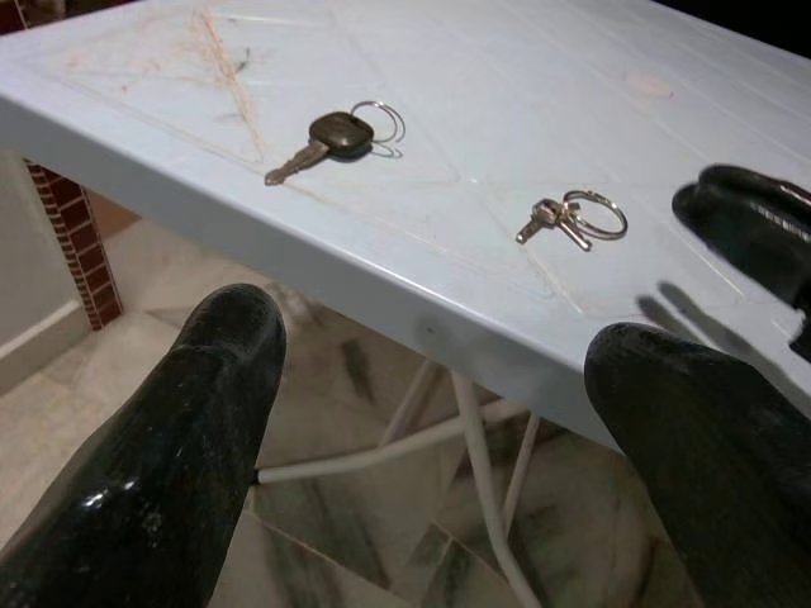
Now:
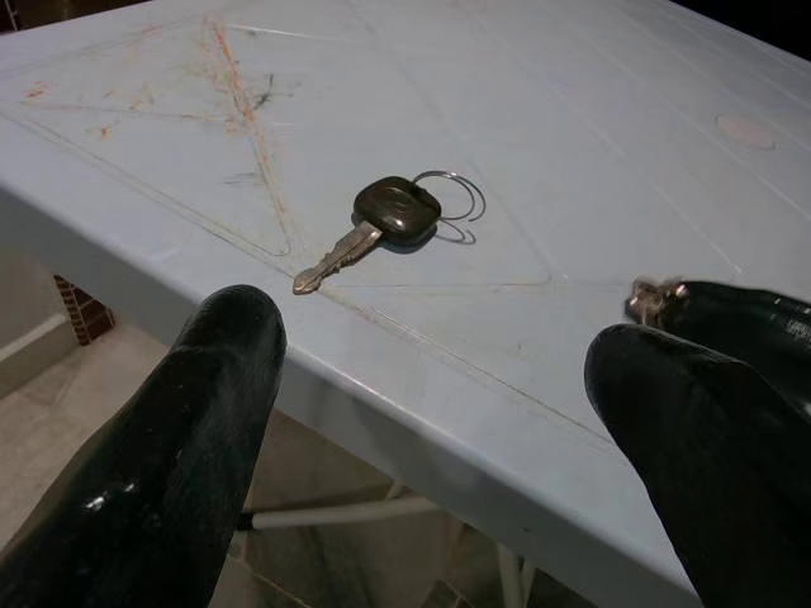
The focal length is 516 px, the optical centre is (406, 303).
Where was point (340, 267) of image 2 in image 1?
[298, 170]
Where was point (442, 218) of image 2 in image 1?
[376, 141]
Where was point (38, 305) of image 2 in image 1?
[54, 293]
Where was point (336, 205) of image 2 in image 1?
[297, 133]
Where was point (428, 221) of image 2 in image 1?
[363, 139]
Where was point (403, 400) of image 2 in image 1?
[341, 244]
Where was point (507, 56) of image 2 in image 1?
[445, 32]
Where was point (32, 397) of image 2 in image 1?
[52, 376]
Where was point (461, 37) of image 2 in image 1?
[406, 18]
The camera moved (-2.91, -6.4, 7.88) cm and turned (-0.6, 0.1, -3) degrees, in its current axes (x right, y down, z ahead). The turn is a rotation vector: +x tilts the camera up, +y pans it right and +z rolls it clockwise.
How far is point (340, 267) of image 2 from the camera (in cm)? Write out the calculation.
Same point in image 1: (298, 170)
Lens distortion: small
Corrected for the turn = (298, 170) rotated by (0.6, -0.1, 3) degrees = (304, 159)
Parallax in y = 159 - 267 = -108 px
Pixels from centre = 159 - 303 = -144 px
Depth = (focal length · move down - pixels from centre · move ahead) / parallax = (516 · (-6.4) - (-144) · 7.88) / (-108) = (-3302.4 - (-1134.72)) / (-108) = -2167.68 / (-108) = 20.1 cm
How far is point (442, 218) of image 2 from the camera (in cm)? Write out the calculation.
Same point in image 1: (376, 141)
Lens distortion: small
Corrected for the turn = (376, 141) rotated by (0.6, -0.1, 3) degrees = (384, 134)
Parallax in y = 134 - 218 = -84 px
Pixels from centre = 134 - 303 = -169 px
Depth = (focal length · move down - pixels from centre · move ahead) / parallax = (516 · (-6.4) - (-169) · 7.88) / (-84) = (-3302.4 - (-1331.72)) / (-84) = -1970.68 / (-84) = 23.5 cm
